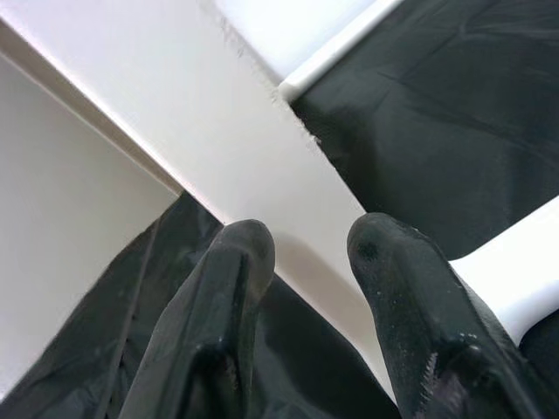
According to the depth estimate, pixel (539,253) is 19.3 centimetres from the camera.
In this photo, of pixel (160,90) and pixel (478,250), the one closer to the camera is pixel (160,90).
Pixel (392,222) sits 8.8 centimetres from the camera.
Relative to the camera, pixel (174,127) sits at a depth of 9.6 centimetres.
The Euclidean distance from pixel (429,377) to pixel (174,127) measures 8.2 centimetres.
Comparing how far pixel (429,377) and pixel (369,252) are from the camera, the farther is pixel (369,252).
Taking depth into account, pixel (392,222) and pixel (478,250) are 15.7 centimetres apart.
